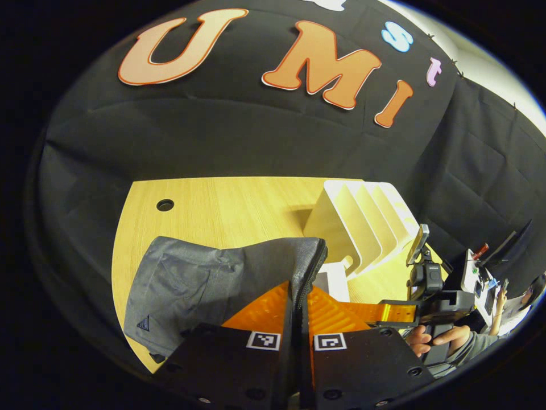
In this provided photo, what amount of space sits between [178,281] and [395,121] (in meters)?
1.096

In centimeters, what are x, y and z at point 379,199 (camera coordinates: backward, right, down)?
(-55.6, 36.9, -2.4)

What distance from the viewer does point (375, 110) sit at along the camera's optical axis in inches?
23.26

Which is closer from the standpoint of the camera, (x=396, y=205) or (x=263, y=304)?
(x=263, y=304)

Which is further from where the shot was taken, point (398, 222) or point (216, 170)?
point (216, 170)

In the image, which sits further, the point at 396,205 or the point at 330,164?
the point at 330,164

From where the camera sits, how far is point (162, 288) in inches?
11.38

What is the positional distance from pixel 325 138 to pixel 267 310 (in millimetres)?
728

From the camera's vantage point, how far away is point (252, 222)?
54.8 cm

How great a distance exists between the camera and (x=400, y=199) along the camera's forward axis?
1.779ft

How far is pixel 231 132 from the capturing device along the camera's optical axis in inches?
21.43

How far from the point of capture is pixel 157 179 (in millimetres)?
582

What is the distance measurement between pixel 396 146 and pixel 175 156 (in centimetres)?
109.9

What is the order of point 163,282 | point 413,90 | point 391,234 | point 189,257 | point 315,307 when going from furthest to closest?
point 413,90 > point 391,234 > point 189,257 > point 163,282 > point 315,307

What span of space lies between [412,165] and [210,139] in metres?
1.312

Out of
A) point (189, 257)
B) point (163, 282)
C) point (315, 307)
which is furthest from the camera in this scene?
point (189, 257)

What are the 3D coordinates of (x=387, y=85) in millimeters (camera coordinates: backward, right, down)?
(-481, 444, -571)

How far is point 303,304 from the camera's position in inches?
3.95

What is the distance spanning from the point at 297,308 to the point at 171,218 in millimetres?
497

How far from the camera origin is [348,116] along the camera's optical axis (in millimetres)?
599

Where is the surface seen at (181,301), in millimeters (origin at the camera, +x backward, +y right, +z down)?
(-281, -190, 211)

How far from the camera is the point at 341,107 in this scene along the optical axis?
55.8 centimetres

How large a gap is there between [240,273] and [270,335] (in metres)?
0.323
